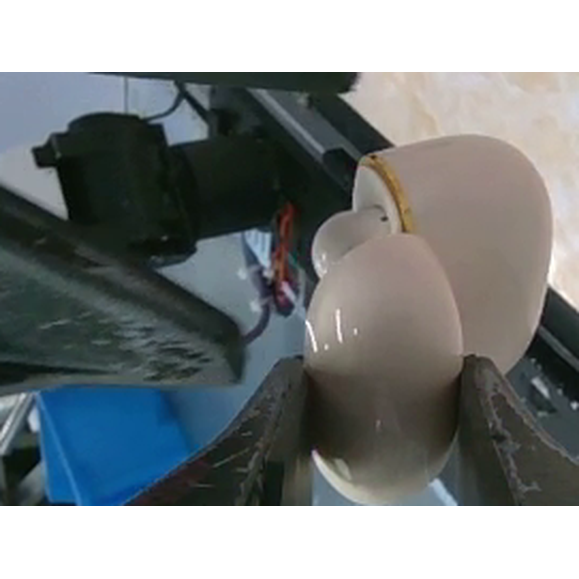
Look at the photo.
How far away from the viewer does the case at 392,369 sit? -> Approx. 126 mm.
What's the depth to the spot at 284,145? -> Approx. 581 mm.
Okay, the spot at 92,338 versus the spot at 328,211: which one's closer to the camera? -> The spot at 92,338.
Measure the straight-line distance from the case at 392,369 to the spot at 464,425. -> Approx. 12 mm.
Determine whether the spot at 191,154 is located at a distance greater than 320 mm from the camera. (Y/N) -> Y.
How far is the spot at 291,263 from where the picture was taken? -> Approx. 615 mm.
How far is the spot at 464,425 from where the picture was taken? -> Approx. 122 mm.
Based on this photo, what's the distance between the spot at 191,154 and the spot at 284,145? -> Approx. 58 mm.
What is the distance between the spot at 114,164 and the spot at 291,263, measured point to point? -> Approx. 141 mm.
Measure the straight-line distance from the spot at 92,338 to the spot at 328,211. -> Approx. 423 mm.
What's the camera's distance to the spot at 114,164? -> Approx. 529 mm.
